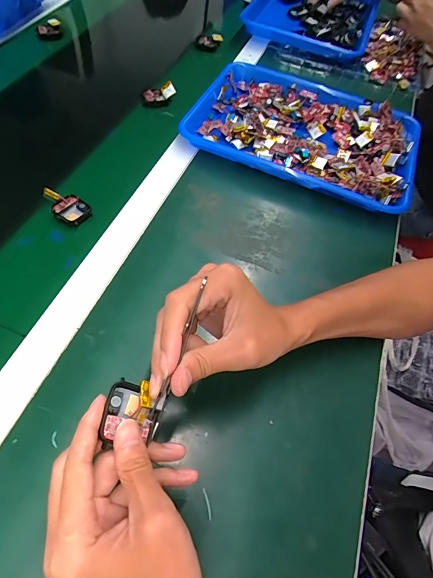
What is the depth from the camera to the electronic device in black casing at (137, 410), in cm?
25.6
